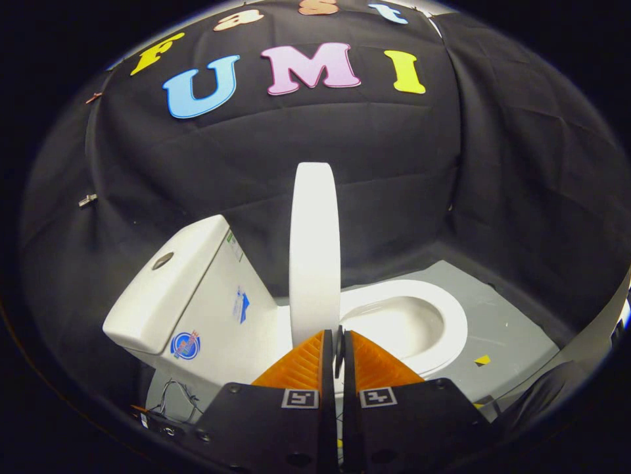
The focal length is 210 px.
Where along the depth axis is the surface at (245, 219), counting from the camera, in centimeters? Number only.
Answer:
90.2
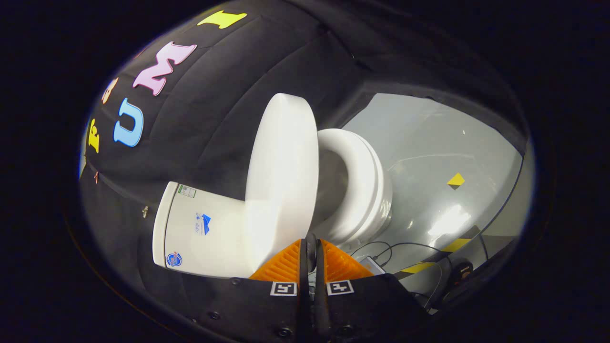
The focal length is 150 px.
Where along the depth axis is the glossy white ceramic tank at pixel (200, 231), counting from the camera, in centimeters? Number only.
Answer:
34.3
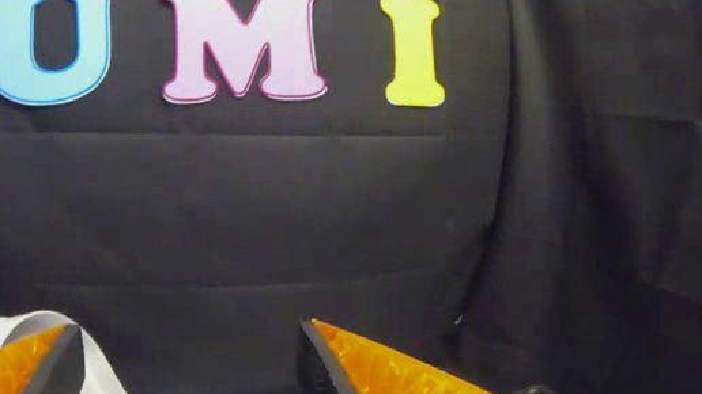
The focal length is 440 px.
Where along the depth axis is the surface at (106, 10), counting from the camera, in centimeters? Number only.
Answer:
73.4
